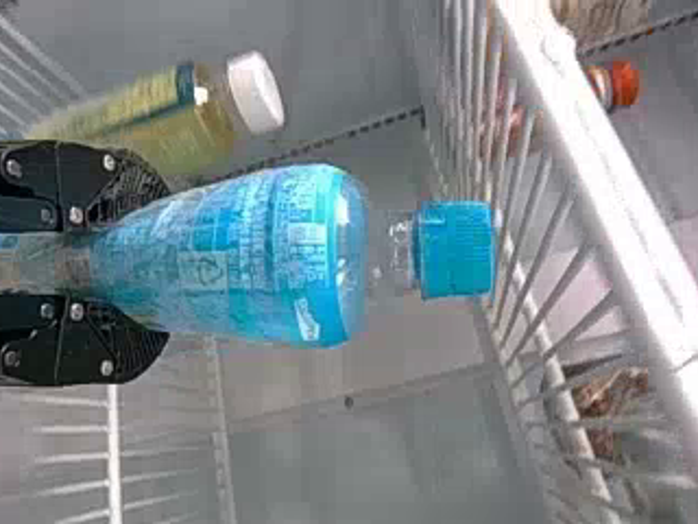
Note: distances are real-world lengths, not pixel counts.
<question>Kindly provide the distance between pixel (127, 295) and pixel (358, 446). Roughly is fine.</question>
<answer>~368 mm</answer>
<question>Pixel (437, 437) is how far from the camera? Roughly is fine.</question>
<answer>~447 mm</answer>
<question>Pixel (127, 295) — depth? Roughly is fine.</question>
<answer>~139 mm</answer>
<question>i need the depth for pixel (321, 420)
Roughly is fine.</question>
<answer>~471 mm</answer>
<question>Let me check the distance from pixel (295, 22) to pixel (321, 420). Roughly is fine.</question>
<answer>~364 mm</answer>
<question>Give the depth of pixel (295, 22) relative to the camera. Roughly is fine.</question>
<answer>~382 mm</answer>
